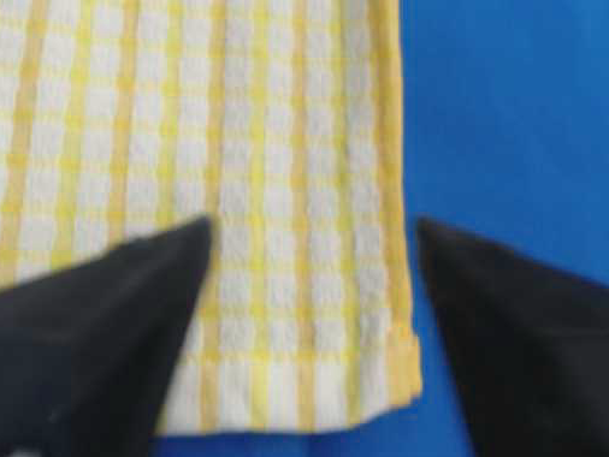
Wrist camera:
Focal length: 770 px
Guess how far pixel [130, 282] is from the lens. [mm] Number only.

116

Where in the image can you see the yellow towel?

[238, 105]

Give an estimate of the distance between pixel [65, 15] and pixel [5, 117]. [mm] Number only.

37

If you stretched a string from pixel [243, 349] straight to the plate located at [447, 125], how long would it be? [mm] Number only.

not in view

